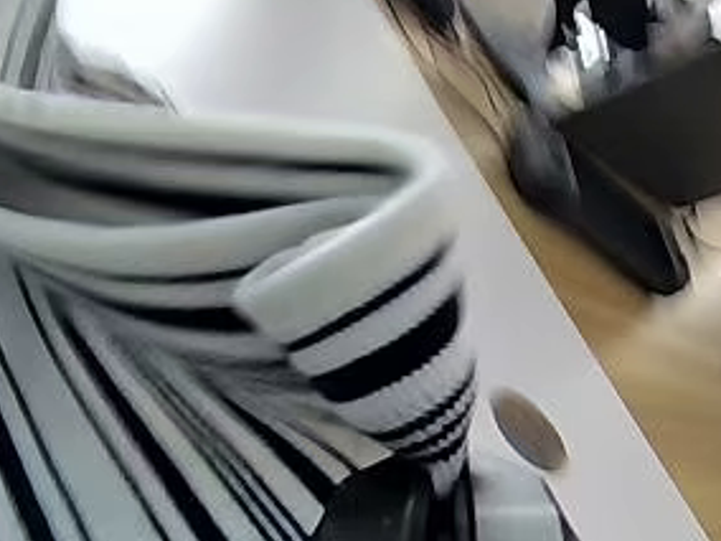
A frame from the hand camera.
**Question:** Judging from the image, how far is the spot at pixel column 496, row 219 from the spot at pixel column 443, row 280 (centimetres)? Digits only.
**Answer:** 46

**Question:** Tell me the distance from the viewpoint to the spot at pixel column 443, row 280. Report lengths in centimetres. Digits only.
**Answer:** 8

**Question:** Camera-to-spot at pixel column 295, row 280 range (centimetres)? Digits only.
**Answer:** 7

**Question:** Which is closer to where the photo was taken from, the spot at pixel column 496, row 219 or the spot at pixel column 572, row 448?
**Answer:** spot at pixel column 572, row 448

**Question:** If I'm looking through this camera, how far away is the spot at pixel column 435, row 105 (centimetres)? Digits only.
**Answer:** 64

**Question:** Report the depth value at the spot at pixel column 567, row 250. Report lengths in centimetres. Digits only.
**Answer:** 59

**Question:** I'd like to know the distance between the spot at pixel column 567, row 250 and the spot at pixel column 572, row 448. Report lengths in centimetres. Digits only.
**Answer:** 25

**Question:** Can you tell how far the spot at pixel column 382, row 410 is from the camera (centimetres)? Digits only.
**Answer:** 8

